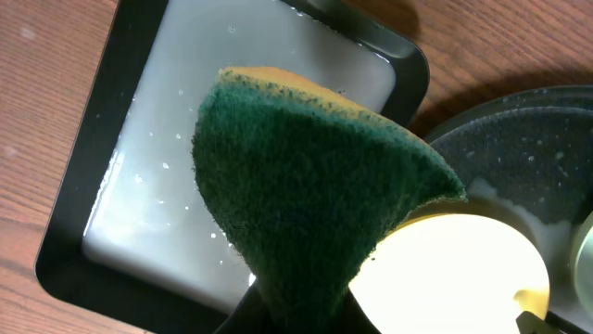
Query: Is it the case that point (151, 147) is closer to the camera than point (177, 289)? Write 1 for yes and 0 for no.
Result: 1
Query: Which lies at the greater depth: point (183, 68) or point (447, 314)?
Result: point (447, 314)
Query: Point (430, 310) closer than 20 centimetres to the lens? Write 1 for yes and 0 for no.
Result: 0
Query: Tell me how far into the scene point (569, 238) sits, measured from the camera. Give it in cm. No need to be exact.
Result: 26
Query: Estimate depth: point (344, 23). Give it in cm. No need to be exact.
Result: 20
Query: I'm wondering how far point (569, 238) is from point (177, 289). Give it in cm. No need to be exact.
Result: 35
